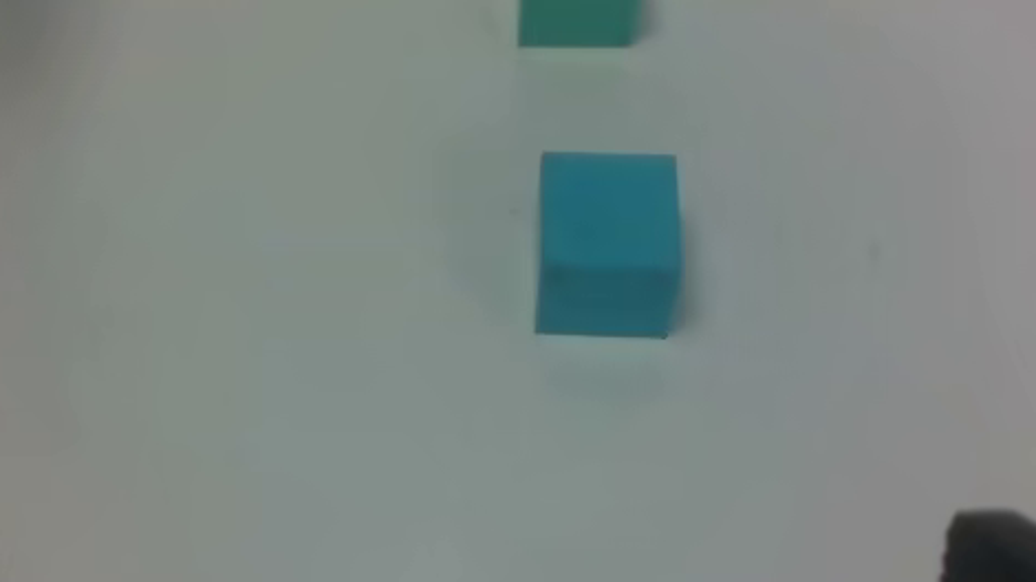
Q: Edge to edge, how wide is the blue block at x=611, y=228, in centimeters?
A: I'd say 3.9 centimeters.
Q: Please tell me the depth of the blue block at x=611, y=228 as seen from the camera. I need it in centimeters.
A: 38.1 centimeters, roughly.
